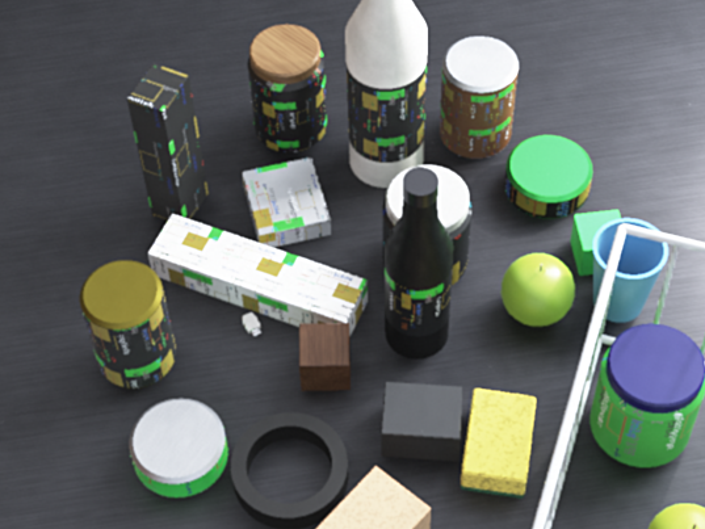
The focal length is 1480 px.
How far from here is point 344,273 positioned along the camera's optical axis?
1.397m

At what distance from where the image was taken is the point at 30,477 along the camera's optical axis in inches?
52.06

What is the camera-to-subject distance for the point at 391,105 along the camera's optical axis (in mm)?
1400

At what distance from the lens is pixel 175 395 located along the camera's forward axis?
4.487 feet

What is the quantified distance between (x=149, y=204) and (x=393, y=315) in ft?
1.012

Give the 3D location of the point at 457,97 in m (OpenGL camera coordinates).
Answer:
(0.103, 0.164, -1.451)

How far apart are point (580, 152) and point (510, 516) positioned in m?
0.390

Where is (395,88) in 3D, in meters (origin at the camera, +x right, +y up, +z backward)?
(0.040, 0.165, -1.381)

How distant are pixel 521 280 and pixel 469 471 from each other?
0.631ft

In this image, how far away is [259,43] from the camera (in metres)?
1.458

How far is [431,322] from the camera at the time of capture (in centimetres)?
133.7

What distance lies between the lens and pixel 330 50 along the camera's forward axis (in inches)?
63.54

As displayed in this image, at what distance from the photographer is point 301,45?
57.31 inches

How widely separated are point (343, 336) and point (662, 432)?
294mm

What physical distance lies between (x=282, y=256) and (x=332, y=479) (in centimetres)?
23.5

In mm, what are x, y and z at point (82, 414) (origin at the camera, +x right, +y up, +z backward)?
(-250, -138, -1358)

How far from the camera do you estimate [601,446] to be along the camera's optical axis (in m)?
1.320
